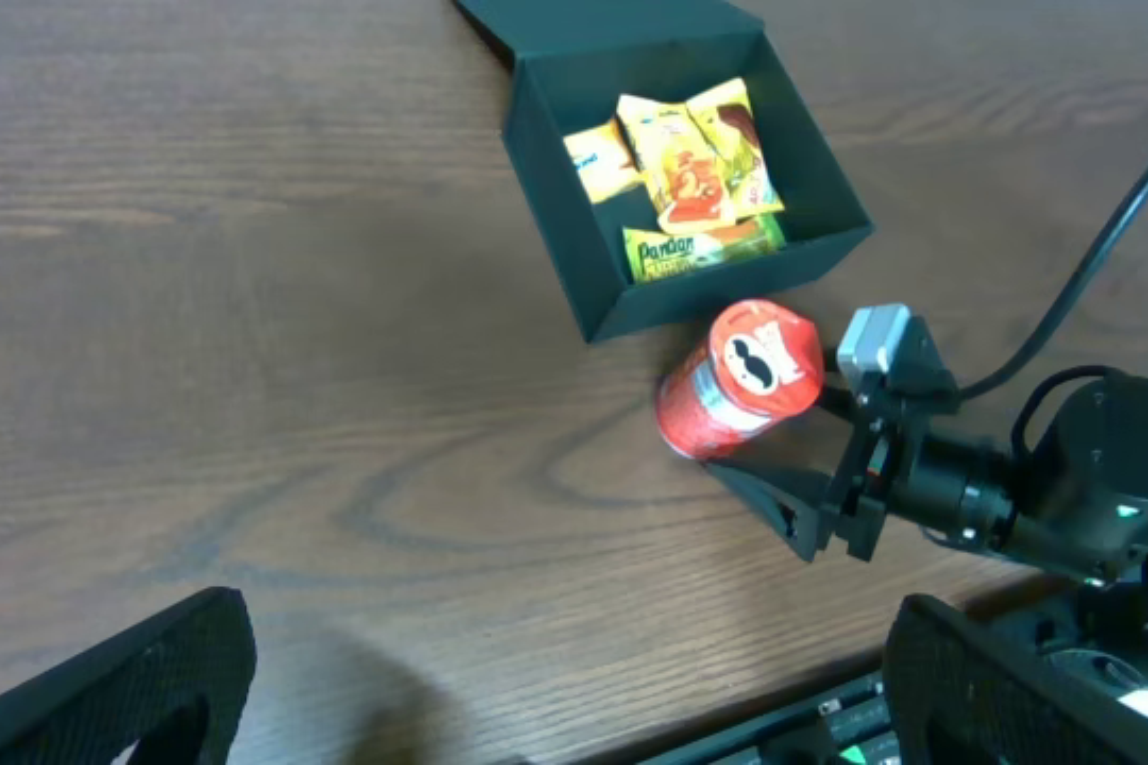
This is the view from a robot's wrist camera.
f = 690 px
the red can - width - 63 mm
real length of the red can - 113 mm
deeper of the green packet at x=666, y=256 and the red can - the green packet
